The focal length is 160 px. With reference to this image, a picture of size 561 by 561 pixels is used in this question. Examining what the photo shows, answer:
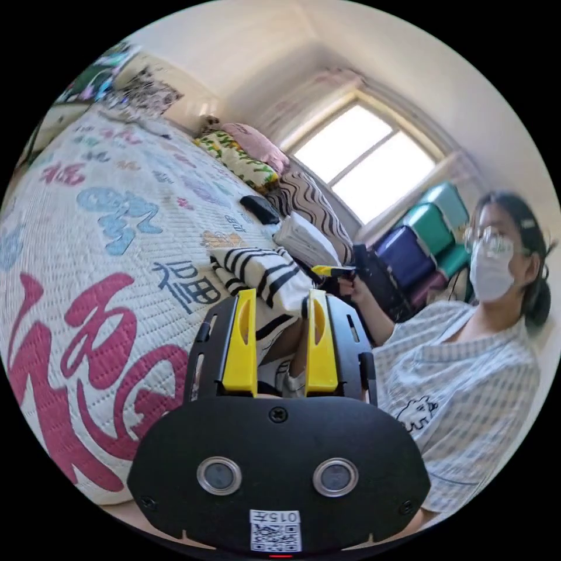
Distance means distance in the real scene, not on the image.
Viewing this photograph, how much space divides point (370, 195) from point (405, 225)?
96.9cm

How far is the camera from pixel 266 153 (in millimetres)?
1438

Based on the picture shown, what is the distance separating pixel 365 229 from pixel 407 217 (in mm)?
476

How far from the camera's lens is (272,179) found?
1.504m

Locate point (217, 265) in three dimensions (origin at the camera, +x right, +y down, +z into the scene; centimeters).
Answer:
(-11.7, -3.7, 27.9)

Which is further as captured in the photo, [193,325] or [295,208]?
[295,208]

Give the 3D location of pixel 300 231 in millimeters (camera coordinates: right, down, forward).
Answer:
(73, -231, 663)

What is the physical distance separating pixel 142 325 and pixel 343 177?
2489mm

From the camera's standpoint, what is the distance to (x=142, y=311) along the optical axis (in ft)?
0.447

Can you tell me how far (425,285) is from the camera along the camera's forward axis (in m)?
1.069

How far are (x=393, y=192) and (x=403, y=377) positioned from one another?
2.301 m

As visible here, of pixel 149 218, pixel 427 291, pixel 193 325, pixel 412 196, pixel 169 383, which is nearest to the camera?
pixel 169 383

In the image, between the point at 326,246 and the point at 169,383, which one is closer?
the point at 169,383

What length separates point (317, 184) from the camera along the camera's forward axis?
186.6 centimetres

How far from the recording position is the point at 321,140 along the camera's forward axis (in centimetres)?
183.7

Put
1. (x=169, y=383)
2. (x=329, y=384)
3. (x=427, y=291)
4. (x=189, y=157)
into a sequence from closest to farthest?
(x=329, y=384), (x=169, y=383), (x=189, y=157), (x=427, y=291)

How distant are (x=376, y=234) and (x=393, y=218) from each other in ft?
0.950

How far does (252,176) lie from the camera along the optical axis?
1369mm

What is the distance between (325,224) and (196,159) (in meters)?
1.086

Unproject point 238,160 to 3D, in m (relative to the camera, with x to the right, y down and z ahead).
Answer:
(-0.447, -1.264, 1.331)

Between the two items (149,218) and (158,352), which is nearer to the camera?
(158,352)

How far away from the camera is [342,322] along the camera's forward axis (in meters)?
0.090

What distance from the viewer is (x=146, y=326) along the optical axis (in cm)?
12.9
